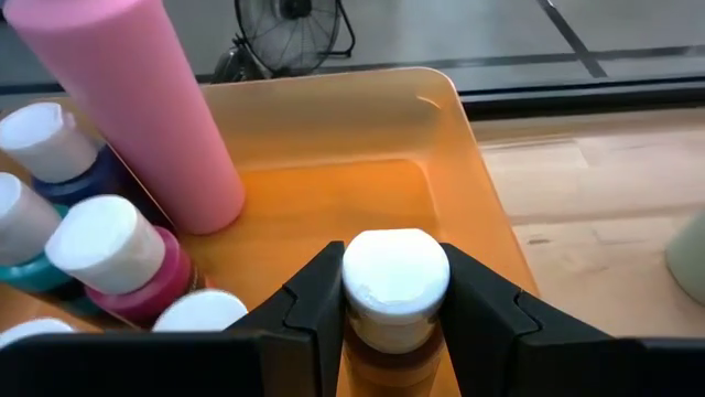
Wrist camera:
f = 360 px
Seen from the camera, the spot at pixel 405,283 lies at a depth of 3.3 inches.
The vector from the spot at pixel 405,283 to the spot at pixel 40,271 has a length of 5.4 inches.
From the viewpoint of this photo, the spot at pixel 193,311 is 3.7 inches away.
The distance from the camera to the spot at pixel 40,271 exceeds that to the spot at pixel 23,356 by 3.8 inches.
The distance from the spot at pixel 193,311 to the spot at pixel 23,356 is 2.4 inches.
